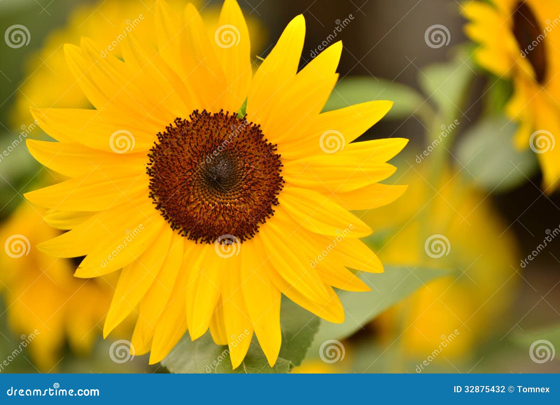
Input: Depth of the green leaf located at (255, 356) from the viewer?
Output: The green leaf located at (255, 356) lies at roughly 361 mm from the camera.
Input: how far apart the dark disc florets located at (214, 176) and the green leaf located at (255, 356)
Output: The 3D distance between the dark disc florets located at (214, 176) and the green leaf located at (255, 356) comes to 86 mm.
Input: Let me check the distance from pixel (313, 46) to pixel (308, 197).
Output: The actual distance between pixel (313, 46) and pixel (308, 197) is close to 71 mm.
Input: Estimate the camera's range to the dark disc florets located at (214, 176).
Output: Relative to the camera, the dark disc florets located at (214, 176) sit at a depth of 359 mm.
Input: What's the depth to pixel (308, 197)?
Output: From the look of it, pixel (308, 197) is 353 mm from the camera.
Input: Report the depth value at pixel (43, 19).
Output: The distance from the camera to pixel (43, 19) comes out to 378 mm.
